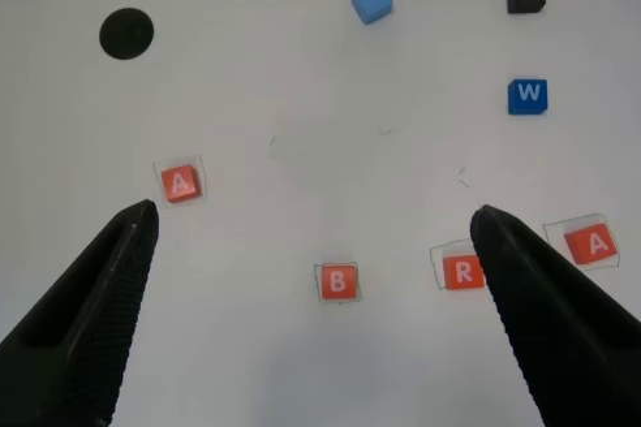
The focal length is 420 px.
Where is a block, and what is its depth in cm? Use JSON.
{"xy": [592, 246], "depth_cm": 37.0}
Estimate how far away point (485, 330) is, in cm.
38.1
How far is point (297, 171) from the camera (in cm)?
41.0
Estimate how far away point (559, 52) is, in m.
0.409
